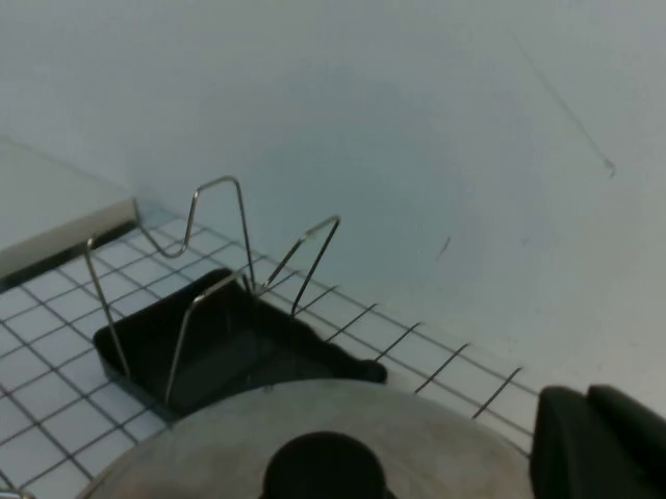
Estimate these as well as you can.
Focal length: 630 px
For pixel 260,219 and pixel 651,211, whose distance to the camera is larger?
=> pixel 260,219
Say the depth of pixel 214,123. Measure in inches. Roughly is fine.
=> approximately 25 inches
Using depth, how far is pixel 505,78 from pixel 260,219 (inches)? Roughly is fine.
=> approximately 12 inches
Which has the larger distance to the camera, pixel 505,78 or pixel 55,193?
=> pixel 55,193
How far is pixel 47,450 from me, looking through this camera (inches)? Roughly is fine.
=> approximately 19 inches
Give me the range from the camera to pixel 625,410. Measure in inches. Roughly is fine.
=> approximately 4 inches
